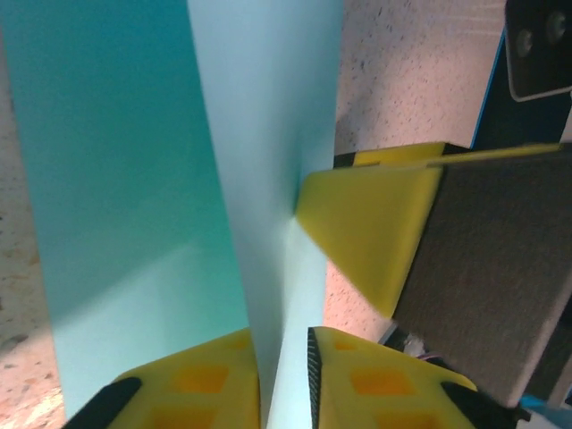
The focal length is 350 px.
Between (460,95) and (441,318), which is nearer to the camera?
(441,318)

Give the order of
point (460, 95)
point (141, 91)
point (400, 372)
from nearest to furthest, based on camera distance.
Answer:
point (400, 372), point (141, 91), point (460, 95)

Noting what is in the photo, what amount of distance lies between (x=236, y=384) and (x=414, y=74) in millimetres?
241

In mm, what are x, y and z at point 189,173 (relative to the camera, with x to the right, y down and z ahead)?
(-30, -13, 108)

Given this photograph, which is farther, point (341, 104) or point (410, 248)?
point (341, 104)

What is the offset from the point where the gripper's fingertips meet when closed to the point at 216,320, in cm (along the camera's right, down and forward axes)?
(-3.0, 0.9, 5.0)

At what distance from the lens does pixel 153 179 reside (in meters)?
0.099

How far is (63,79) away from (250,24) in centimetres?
4.6

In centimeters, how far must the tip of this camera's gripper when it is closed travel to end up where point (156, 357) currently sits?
5.7

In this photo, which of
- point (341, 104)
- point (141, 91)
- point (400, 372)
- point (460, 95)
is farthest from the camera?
point (460, 95)

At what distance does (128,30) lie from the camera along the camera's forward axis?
0.081 meters

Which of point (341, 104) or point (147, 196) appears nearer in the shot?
point (147, 196)

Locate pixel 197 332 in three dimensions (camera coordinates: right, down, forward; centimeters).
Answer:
(-3.4, 4.6, 13.6)

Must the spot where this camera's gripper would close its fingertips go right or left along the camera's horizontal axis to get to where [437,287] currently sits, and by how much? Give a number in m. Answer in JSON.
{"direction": "right", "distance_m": 0.031}

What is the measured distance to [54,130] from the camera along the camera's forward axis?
0.247 ft

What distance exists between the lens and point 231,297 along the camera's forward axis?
0.145 metres

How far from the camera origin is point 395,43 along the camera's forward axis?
20.0 cm

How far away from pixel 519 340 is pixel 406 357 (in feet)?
0.075

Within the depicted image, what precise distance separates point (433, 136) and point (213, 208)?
0.274m

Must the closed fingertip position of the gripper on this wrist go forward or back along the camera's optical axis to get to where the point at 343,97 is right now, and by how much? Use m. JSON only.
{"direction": "forward", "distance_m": 0.079}

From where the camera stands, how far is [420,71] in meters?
0.248

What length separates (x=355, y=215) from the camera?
85 mm

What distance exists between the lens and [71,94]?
0.076m

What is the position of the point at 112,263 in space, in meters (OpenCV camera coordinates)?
(-0.049, 0.014, 0.097)

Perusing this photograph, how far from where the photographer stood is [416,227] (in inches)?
2.89

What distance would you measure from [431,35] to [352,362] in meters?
0.252

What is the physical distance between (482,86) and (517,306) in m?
0.473
